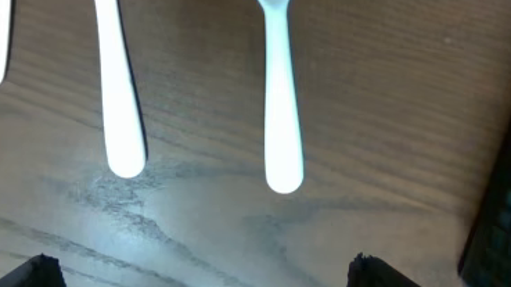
(1) Is the white utensil handle at [283, 118] on the gripper's line, within 3 cm? Return a boolean.
Solution: False
(2) How far should the end effector advance along its axis to be level with the white utensil handle at [283, 118]? In centimetres, please.
Solution: 16.3 cm.
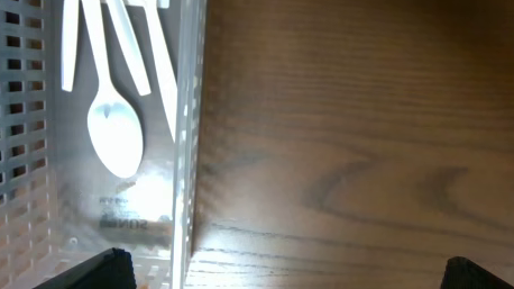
(3) How far should the end effector advance along its axis to be level with the white utensil handle at [115, 1]? In centimetres, please.
Solution: 18.9 cm.
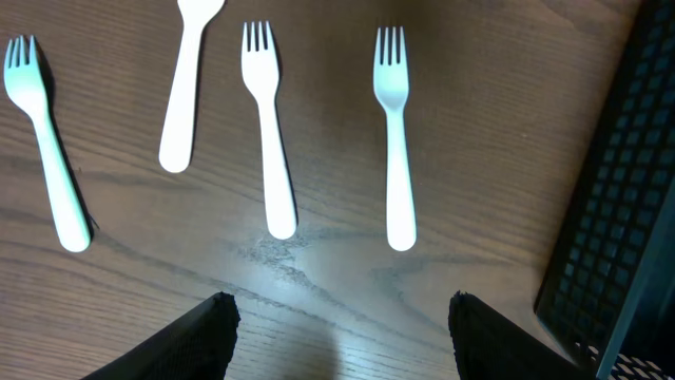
(4) How far should the end effector advance along its axis to be level with the black basket at [605, 300]? In centimetres, please.
Solution: 8.5 cm.
